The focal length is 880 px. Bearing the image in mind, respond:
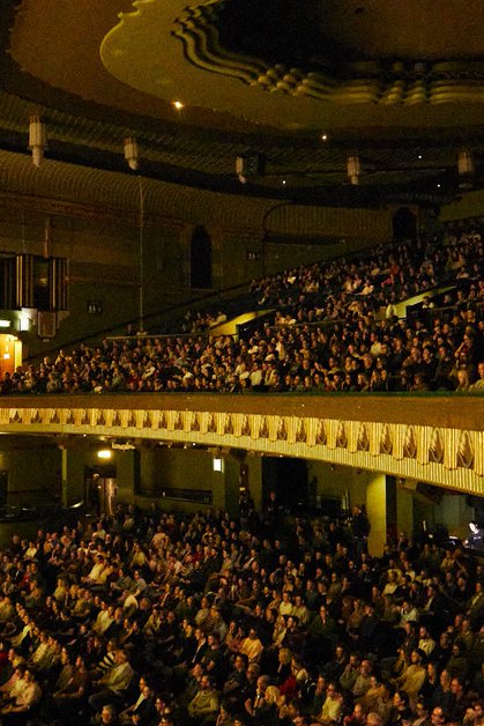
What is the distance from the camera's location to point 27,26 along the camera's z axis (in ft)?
32.4

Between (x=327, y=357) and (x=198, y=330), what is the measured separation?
22.1ft

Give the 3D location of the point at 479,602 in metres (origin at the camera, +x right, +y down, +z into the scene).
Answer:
(2.39, 2.40, 9.05)

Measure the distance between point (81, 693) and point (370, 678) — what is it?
3038mm

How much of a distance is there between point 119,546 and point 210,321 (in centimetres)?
533

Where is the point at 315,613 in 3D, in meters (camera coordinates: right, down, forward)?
(0.80, 2.72, 9.77)

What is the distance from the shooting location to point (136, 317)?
65.1 ft

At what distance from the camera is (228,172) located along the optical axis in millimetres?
17490

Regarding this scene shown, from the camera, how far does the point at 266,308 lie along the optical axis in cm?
1747

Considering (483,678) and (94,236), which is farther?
(94,236)

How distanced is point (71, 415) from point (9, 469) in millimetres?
4727

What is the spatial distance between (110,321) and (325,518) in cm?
696

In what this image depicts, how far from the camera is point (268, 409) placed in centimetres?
1012

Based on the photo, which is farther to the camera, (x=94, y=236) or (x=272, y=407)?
(x=94, y=236)

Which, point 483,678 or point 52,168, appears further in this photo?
point 52,168

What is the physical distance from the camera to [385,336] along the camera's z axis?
10452 mm

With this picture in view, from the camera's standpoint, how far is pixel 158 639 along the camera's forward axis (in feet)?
32.6

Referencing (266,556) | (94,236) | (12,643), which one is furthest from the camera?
(94,236)

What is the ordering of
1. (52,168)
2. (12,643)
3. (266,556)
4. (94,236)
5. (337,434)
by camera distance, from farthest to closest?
(94,236)
(52,168)
(266,556)
(12,643)
(337,434)

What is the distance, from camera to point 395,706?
23.1ft

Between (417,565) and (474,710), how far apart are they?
15.9 ft

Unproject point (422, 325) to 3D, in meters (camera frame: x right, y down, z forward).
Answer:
(2.10, -0.44, 10.37)

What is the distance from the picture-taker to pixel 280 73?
37.8 feet
